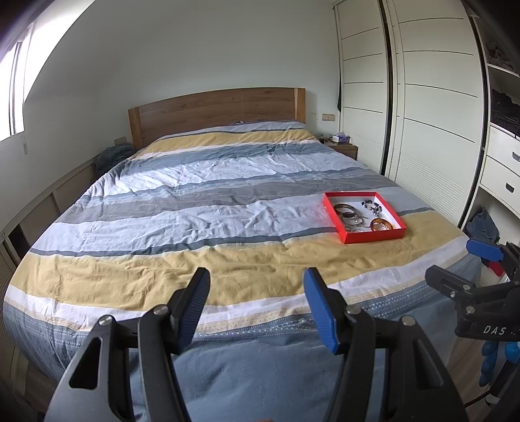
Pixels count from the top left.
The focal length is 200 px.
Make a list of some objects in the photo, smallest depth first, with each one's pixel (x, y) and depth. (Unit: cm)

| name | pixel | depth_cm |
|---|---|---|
| brown bracelet | [377, 224] | 52.7 |
| silver bracelet | [357, 221] | 54.5 |
| brown bracelet | [353, 212] | 57.8 |
| red box | [330, 198] | 62.7 |
| wooden headboard bed | [150, 122] | 167.4 |
| wooden nightstand | [350, 150] | 187.7 |
| tissue box | [340, 138] | 192.3 |

